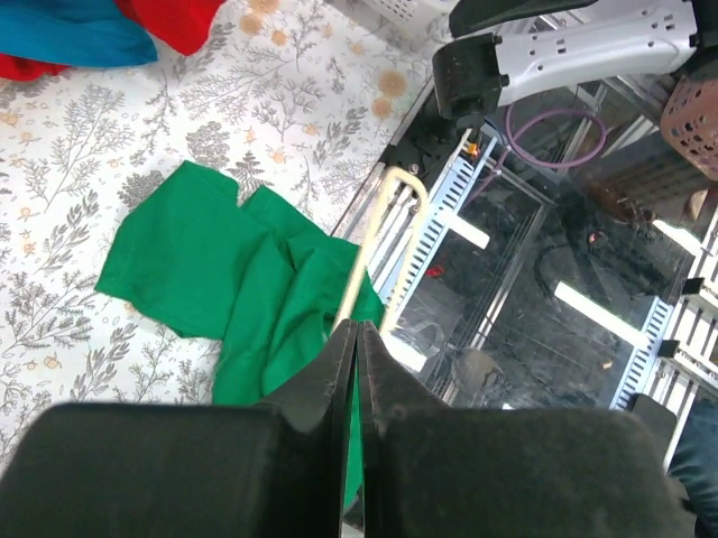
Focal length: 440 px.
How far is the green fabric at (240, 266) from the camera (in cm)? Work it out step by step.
Real span ≈ 20.1 cm
Edge pixels: (177, 332), (295, 209)
Span in pixels = √((295 − 177)² + (332 − 209)²) = 170 px
Distance from the camera = focal length × real span ÷ span in pixels = 440 × 20.1 ÷ 170 = 52.0 cm
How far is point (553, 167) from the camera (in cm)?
65.0
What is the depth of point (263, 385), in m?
0.477
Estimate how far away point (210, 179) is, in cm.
51.1
